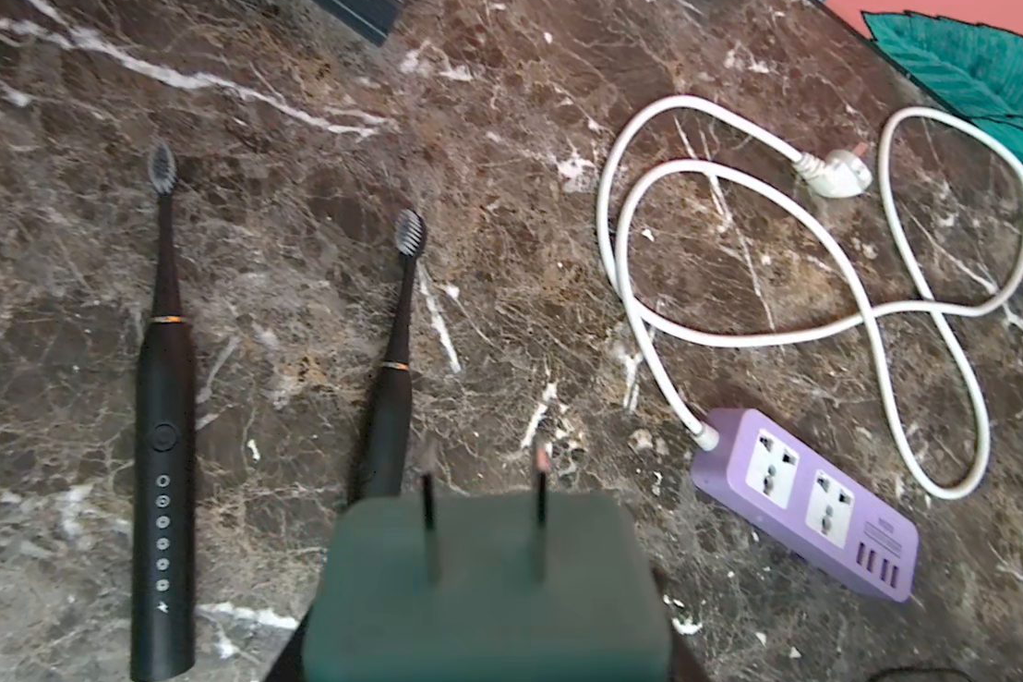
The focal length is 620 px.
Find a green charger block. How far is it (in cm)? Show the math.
Pixel: (486, 679)
Edge pixels: (304, 670), (668, 670)
Span in the image = 668 - 304 = 364 px
Real span ~ 3.9 cm
Depth = focal length * real span / span in the image = 620 * 3.9 / 364 = 6.6 cm
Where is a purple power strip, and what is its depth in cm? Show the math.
Pixel: (763, 471)
Edge pixels: (782, 544), (834, 467)
Span in the image = sqrt((834 - 782)**2 + (544 - 467)**2) = 93 px
Real span ~ 5.6 cm
Depth = focal length * real span / span in the image = 620 * 5.6 / 93 = 37.3 cm
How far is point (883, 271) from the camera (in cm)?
48.8
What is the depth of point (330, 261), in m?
0.324
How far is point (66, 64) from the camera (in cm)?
29.5
